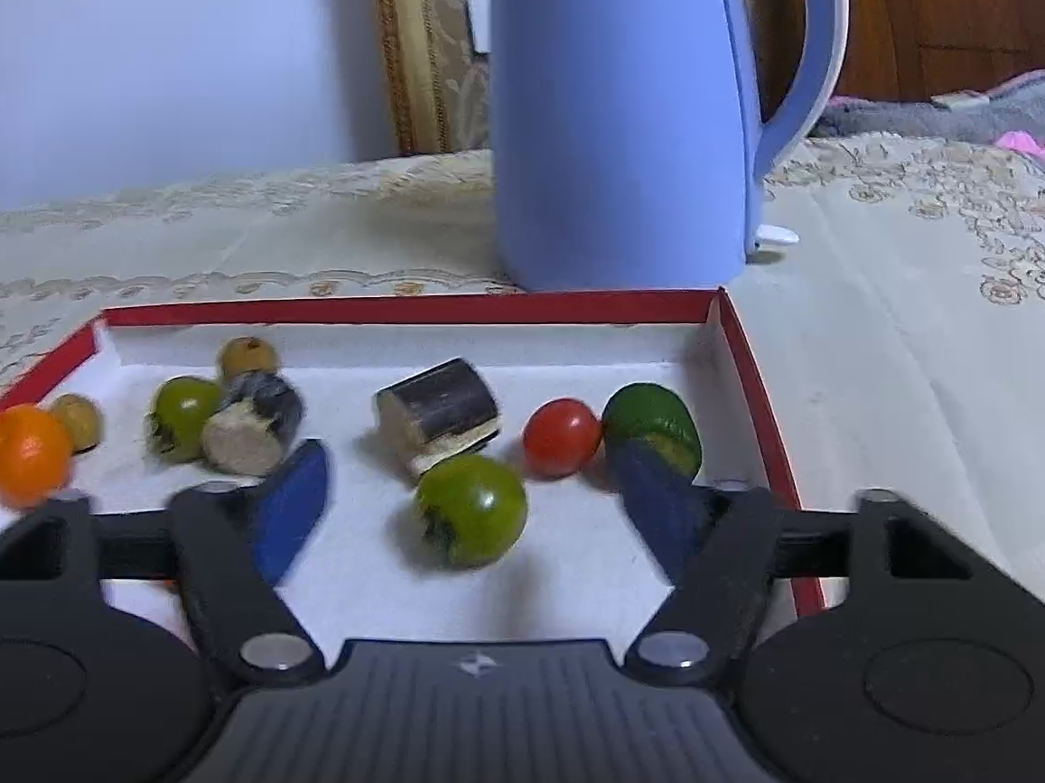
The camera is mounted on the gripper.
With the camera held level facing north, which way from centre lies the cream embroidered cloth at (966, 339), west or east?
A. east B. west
A
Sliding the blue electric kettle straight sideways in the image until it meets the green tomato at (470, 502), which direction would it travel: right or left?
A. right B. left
B
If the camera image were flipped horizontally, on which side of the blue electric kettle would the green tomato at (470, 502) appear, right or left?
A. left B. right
B
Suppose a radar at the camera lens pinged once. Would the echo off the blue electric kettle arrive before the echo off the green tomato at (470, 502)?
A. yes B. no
B
